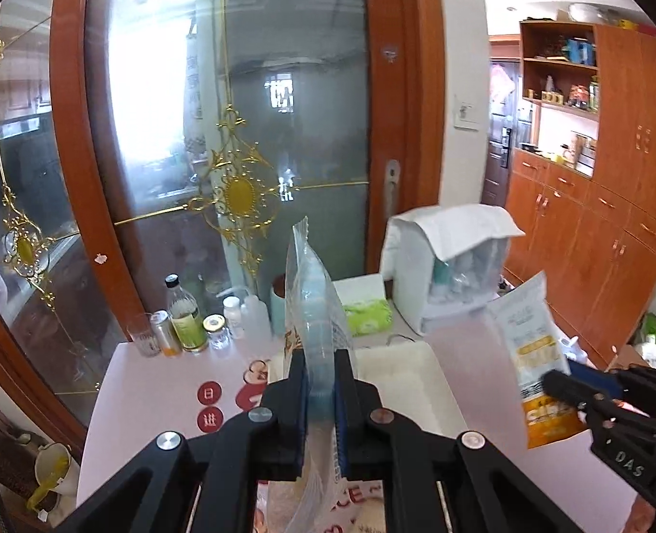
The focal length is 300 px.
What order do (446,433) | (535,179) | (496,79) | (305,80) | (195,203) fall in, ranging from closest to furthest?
(446,433)
(305,80)
(195,203)
(535,179)
(496,79)

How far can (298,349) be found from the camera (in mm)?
115

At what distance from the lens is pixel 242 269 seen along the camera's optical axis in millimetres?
686

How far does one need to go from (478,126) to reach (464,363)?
1.929 feet

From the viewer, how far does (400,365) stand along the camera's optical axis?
57.4 cm

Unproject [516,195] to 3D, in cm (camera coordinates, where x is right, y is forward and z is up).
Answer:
(145.3, 190.0, 56.6)

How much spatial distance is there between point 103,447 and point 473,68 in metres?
1.195

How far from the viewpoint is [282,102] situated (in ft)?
1.741

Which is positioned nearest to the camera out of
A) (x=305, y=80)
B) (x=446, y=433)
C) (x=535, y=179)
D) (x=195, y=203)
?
(x=446, y=433)

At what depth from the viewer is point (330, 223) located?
0.697 meters

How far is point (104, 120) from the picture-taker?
420 mm

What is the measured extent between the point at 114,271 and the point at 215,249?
0.255 m

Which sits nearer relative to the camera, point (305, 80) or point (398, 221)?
point (305, 80)

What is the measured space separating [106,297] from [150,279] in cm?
13.0

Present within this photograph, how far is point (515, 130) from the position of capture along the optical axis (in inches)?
83.95

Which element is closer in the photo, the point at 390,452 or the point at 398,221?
the point at 390,452

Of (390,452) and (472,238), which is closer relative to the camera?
(390,452)

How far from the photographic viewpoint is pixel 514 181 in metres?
1.887

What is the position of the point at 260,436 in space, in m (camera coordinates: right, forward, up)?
(-0.018, 0.068, -0.045)

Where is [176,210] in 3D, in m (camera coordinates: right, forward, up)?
(-0.323, 0.566, 0.125)

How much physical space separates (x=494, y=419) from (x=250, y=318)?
564mm

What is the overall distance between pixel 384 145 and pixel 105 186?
0.621 metres

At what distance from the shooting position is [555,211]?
5.132 feet
